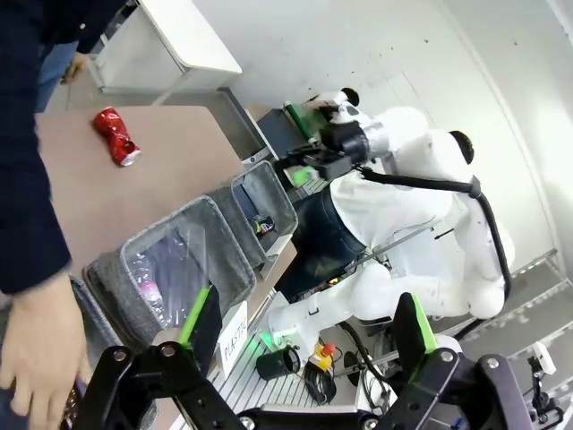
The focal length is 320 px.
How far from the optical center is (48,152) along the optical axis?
468mm

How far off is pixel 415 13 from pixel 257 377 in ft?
9.983

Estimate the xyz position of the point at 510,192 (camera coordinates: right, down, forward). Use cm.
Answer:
(215.0, -26.5, 259.0)

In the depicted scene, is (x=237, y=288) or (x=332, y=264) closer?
(x=237, y=288)

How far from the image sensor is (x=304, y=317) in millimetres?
950

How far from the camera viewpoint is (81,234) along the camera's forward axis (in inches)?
18.50

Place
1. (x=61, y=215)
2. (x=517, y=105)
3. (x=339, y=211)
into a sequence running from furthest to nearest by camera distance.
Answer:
(x=517, y=105), (x=339, y=211), (x=61, y=215)

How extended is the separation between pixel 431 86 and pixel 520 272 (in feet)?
7.255

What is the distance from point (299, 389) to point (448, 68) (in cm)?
281.3

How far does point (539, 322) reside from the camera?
2.295 meters

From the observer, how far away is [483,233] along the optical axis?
0.573m

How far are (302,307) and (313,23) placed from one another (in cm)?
275.6

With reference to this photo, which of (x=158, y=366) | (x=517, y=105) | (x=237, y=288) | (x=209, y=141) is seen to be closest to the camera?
(x=158, y=366)

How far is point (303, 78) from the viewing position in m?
2.977

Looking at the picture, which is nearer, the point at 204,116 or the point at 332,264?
the point at 204,116

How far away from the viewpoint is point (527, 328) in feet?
7.766

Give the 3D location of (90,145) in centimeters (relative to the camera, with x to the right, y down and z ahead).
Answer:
(-39.7, -15.1, 56.5)

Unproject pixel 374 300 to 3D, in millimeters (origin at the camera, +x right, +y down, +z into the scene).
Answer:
(233, 213, 821)

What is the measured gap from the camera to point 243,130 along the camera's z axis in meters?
3.469

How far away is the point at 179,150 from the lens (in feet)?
2.689

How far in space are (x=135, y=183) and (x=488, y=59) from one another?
2.927 meters

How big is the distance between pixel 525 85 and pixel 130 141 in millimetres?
2871

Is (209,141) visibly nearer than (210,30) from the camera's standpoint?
Yes
